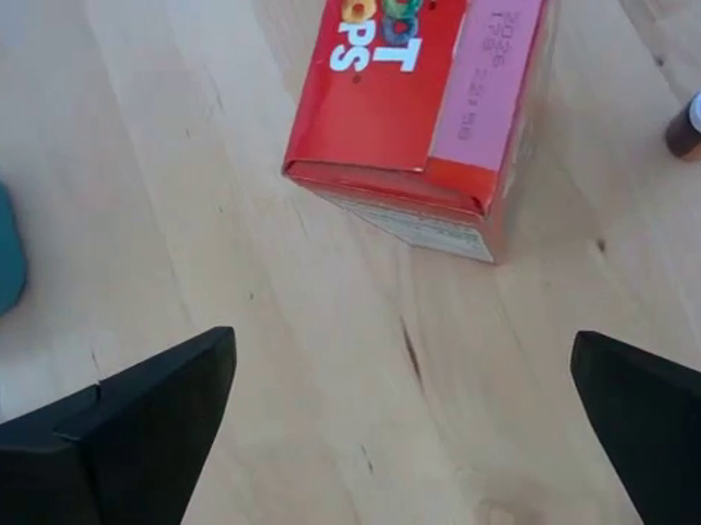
From the lens, the red carton at column 430, row 66 is about 85 mm away.
For the fingers to line up with the red carton at column 430, row 66, the hand should shift 3 mm right.
